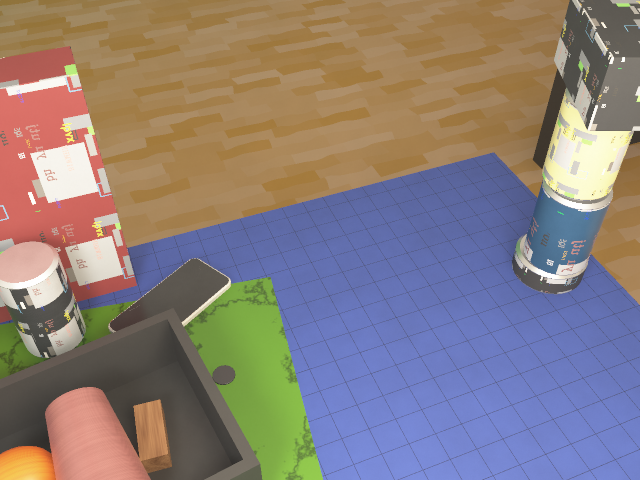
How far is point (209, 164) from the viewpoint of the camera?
2.29 meters

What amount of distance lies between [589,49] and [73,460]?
0.58 meters

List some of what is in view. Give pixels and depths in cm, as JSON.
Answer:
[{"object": "block", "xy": [152, 436], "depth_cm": 65.4}, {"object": "can", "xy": [40, 299], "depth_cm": 68.7}]

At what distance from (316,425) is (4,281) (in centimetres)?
34.0

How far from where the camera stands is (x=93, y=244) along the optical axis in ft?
2.50

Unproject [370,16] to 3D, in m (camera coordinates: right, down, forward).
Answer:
(0.225, -0.997, 3.050)

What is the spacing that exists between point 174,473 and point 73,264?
0.27 m

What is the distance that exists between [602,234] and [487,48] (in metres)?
1.13

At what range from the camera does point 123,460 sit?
1.900 feet

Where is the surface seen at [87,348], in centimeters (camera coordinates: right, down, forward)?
(-22.8, 10.6, 67.0)

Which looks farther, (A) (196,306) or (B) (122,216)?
(B) (122,216)

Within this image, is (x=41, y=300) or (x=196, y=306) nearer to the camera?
(x=41, y=300)

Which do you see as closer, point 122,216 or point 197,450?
point 197,450

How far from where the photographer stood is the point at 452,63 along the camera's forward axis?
275.7 cm

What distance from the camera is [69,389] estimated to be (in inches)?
27.01

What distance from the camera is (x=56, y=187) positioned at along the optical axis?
0.70m

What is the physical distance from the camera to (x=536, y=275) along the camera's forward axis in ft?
2.64

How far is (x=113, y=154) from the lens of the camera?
232.8 centimetres
